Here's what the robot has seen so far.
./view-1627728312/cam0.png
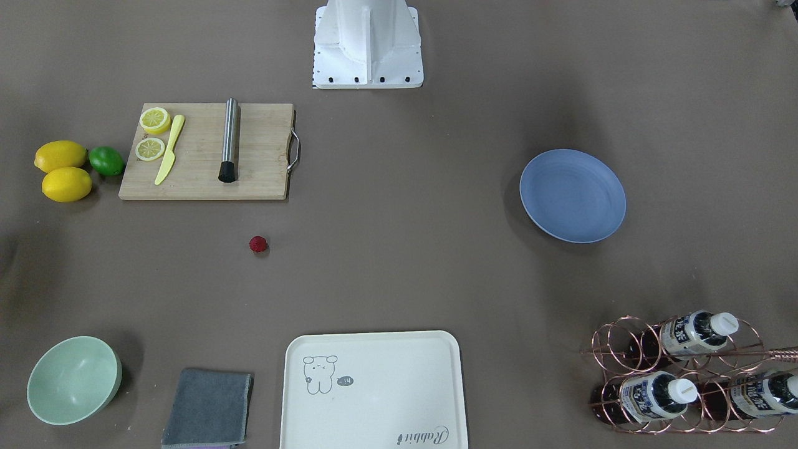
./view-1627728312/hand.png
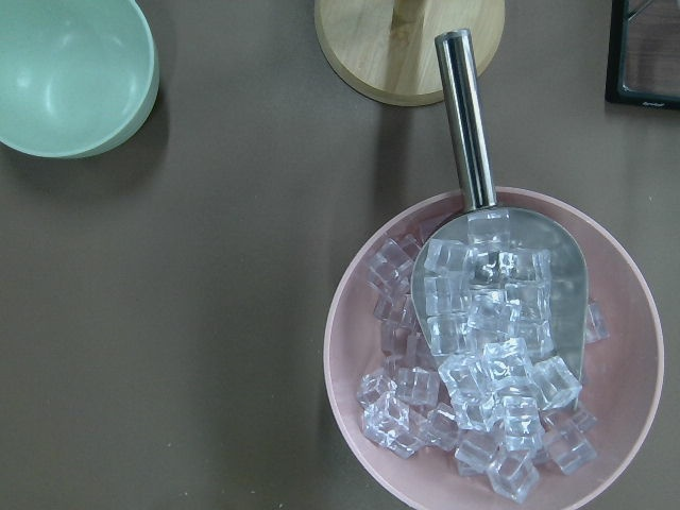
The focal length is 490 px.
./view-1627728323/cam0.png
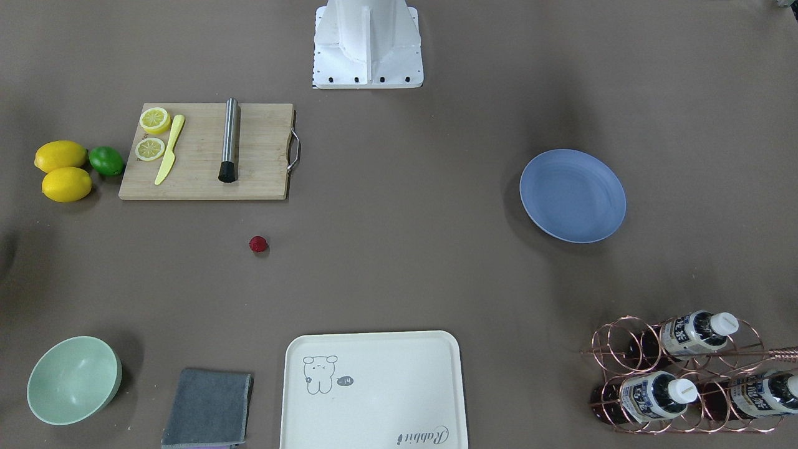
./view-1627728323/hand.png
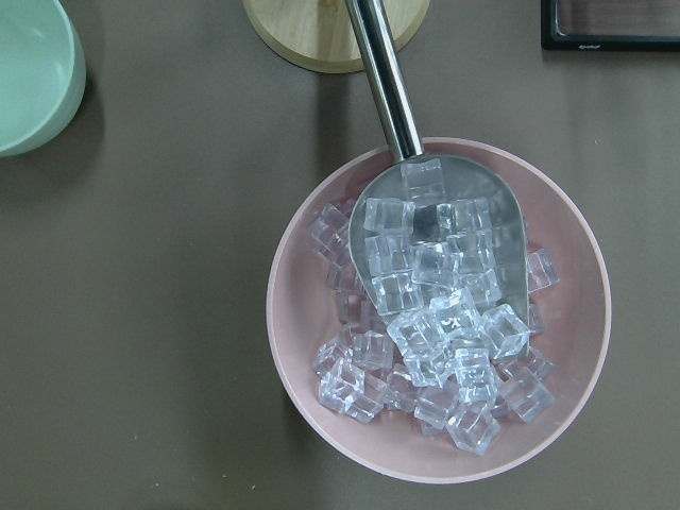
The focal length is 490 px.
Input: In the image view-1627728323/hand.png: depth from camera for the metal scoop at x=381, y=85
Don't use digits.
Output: Ten inches
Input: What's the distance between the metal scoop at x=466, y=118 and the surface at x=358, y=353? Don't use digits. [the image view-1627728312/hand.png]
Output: Seven inches
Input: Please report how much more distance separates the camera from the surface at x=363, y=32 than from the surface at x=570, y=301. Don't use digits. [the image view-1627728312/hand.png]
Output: Four inches
